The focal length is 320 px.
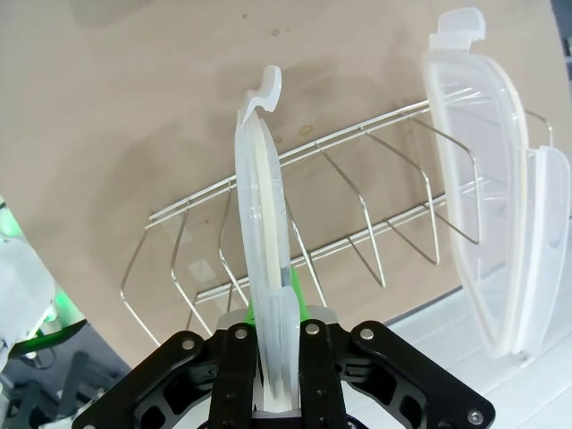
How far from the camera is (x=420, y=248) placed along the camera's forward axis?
0.918ft

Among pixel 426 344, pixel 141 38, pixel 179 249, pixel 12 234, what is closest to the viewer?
pixel 141 38

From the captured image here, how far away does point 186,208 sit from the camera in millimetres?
254

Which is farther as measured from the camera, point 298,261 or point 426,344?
point 426,344

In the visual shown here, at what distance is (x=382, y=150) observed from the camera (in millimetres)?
247

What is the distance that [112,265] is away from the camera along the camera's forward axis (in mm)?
267

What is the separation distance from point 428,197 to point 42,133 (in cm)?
34.5

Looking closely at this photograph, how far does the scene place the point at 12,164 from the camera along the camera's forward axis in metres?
0.224

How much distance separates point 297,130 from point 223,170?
64 mm

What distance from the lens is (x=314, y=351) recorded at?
0.095 meters

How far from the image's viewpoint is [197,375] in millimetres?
97

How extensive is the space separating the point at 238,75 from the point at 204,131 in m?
0.049

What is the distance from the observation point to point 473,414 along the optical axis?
6.5 centimetres

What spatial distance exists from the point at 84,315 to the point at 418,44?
405mm

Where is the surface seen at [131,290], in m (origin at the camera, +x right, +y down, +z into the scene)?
(-0.149, 0.068, 0.278)

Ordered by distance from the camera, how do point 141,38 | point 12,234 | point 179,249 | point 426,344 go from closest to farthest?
point 141,38 → point 179,249 → point 12,234 → point 426,344

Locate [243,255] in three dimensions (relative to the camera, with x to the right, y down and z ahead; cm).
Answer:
(-3.9, 3.1, 27.2)

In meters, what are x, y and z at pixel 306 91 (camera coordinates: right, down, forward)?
(0.012, -0.094, 0.228)

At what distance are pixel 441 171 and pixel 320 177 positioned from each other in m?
0.107

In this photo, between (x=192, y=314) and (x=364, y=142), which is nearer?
(x=364, y=142)

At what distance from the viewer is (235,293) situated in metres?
0.285

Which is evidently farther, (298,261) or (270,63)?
(298,261)

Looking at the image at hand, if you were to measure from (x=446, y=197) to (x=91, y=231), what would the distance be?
31.7 centimetres
